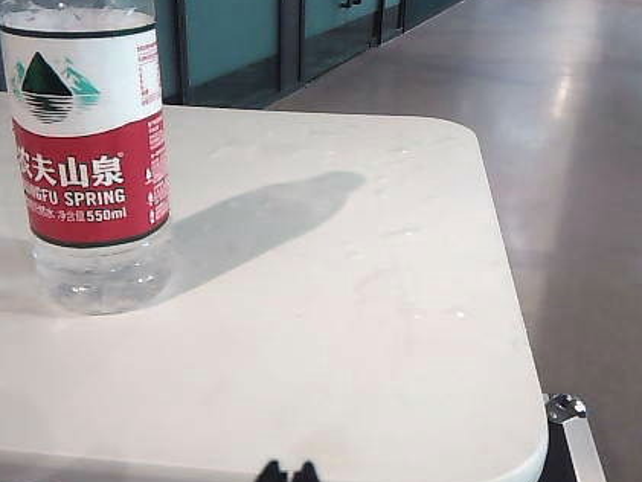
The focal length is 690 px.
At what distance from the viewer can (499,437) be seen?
0.256 meters

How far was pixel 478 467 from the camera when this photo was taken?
9.54 inches

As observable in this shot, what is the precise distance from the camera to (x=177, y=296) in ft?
1.118

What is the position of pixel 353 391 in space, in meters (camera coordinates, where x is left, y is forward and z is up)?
(-0.013, 0.279, -0.060)

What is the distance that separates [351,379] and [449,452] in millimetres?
53

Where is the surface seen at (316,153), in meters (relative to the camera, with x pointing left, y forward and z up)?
(0.004, 0.540, 0.069)

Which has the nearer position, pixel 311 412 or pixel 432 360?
pixel 311 412

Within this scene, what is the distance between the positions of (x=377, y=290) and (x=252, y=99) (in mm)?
3082

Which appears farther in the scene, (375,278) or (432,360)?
(375,278)

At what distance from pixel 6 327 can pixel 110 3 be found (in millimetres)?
147

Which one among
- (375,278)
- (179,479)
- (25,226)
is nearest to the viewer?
(179,479)

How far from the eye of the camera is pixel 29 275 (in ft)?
1.173

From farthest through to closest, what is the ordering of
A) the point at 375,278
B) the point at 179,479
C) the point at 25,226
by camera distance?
the point at 25,226 > the point at 375,278 > the point at 179,479

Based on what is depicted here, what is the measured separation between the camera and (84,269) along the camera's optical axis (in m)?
0.313

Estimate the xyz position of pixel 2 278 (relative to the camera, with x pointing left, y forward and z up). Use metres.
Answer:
(0.156, 0.354, -0.018)

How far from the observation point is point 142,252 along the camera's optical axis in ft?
1.052

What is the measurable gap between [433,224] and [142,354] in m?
0.199

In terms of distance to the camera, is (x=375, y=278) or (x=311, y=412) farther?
(x=375, y=278)

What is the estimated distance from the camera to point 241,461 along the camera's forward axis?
245mm

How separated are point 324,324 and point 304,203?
0.463 ft

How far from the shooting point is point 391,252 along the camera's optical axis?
38.9 centimetres

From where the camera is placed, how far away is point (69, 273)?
31.6 cm

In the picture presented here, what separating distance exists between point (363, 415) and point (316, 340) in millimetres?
52
